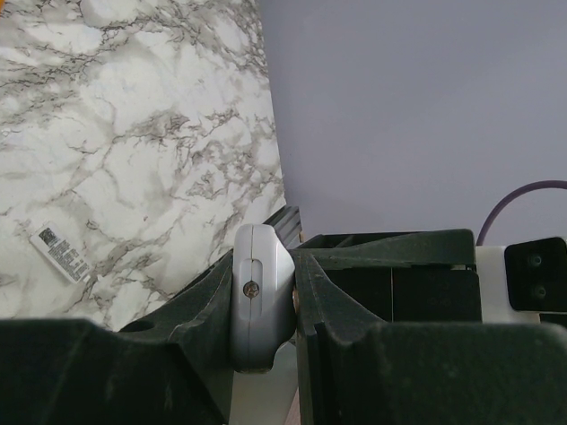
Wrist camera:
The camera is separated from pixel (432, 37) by 24.4 in.
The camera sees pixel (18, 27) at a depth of 10.8 in.
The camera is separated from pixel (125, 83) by 14.6 in.
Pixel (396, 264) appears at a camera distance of 8.0 in.
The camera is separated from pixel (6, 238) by 10.4 in.
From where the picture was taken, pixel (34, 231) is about 11.1 in away.
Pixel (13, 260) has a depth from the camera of 10.5 in.
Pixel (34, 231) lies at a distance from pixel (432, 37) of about 26.0 in.
